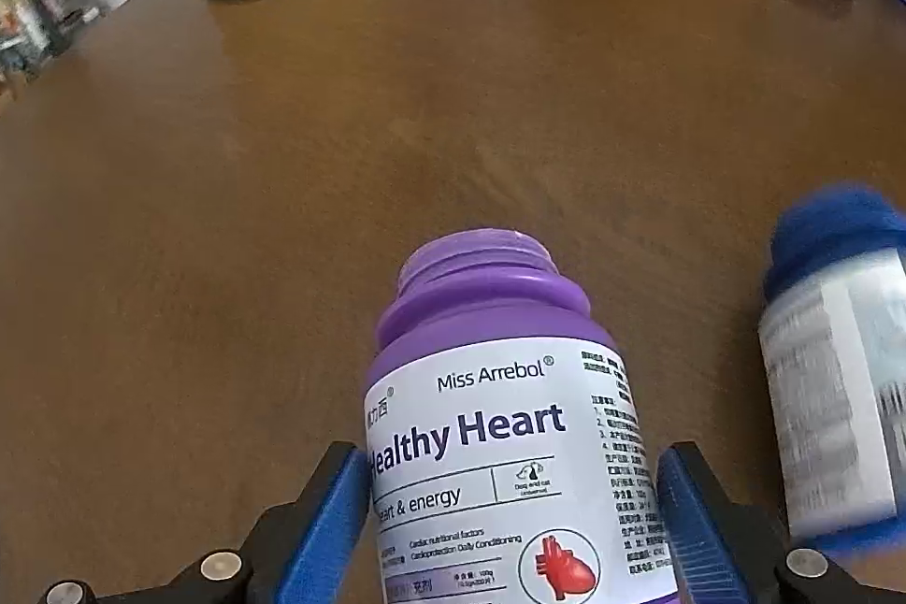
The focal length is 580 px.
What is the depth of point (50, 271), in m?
0.20
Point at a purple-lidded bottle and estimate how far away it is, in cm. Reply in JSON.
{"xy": [524, 559], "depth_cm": 8.9}
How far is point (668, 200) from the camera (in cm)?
20.5
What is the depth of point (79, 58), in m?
0.29
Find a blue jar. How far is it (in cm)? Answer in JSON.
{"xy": [884, 403], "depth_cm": 10.4}
